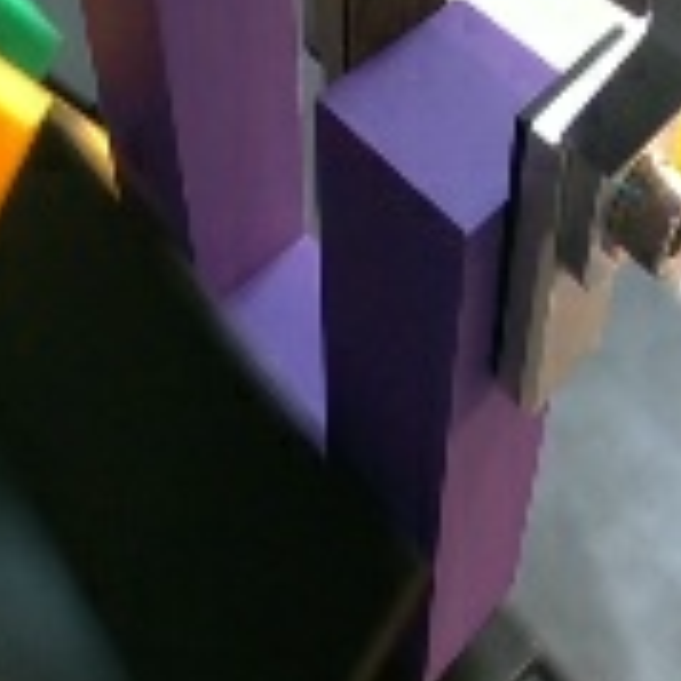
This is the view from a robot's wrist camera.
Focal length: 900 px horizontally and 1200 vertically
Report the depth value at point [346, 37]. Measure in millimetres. Approximately 127 mm.
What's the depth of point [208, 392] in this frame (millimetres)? I'd estimate 165 mm.
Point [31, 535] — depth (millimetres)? About 176 mm.
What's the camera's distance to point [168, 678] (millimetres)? Roughly 159 mm.
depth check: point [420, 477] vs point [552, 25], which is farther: I think point [552, 25].
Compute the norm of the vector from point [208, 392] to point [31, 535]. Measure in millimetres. Approximately 43 mm.
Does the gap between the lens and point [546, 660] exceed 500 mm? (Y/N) N
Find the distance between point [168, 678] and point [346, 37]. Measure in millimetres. 89 mm
